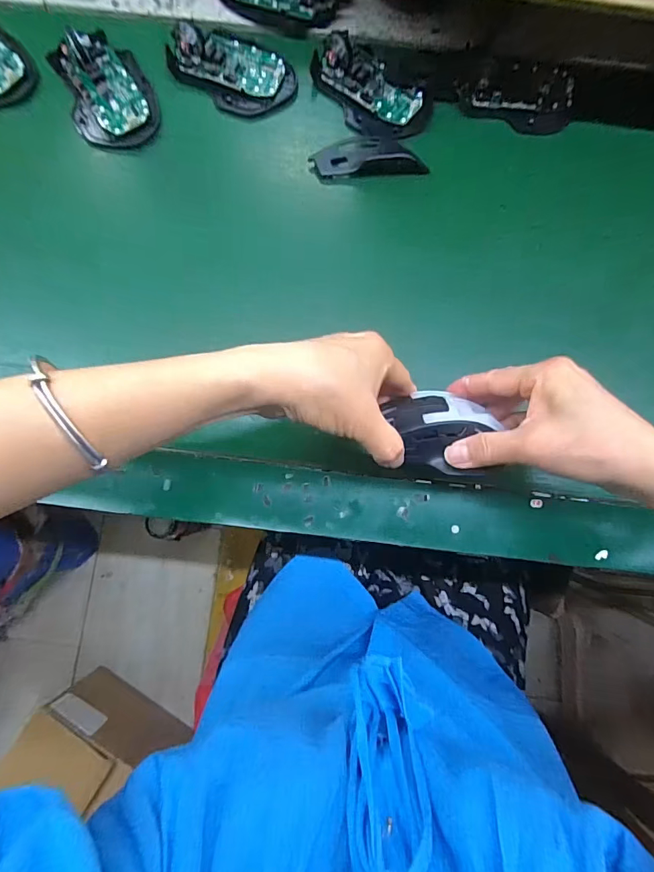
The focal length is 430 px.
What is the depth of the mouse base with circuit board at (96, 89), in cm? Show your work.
Edges: (75, 29), (127, 150)
Physical span ≈ 11.6 cm
Span in pixels = √((127 − 75)² + (150 − 29)²) = 132 px
Depth = focal length × physical span ÷ span in pixels = 430 × 11.6 ÷ 132 = 37.8 cm
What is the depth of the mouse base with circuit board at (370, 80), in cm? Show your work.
Edges: (313, 53), (422, 130)
Physical span ≈ 11.8 cm
Span in pixels = √((422 − 313)² + (130 − 53)²) = 133 px
Depth = focal length × physical span ÷ span in pixels = 430 × 11.8 ÷ 133 = 38.2 cm
